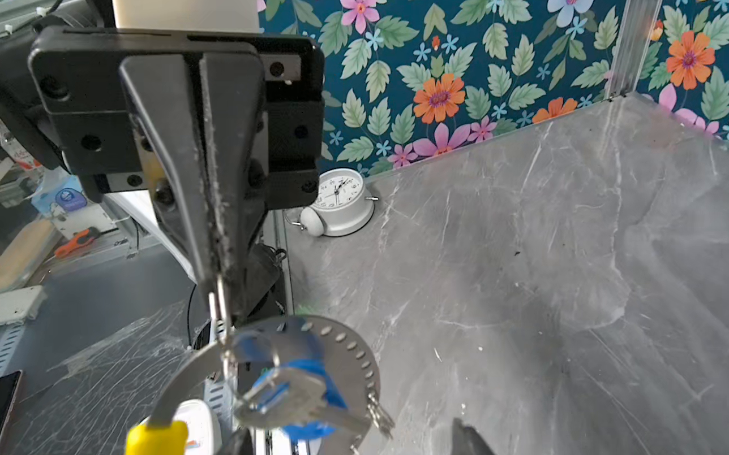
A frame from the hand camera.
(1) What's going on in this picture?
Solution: A black gripper holds a round metal object with slots along its rim over a grey marbled surface, with a small white clock near a flowery wall.
(2) Would you say the point at column 524, row 373 or the point at column 51, row 345 is farther from the camera?
Solution: the point at column 51, row 345
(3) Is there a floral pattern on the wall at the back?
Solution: Yes, there is.
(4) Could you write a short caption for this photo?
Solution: A robot gripper holds a metal item near a white clock and flowery wallpaper.
(5) Depth check: is the point at column 493, row 374 in front of the point at column 417, row 272 from the camera's point of view?
Solution: yep
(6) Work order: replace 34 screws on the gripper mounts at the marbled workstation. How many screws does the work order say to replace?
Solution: The work order says to replace 34 screws.
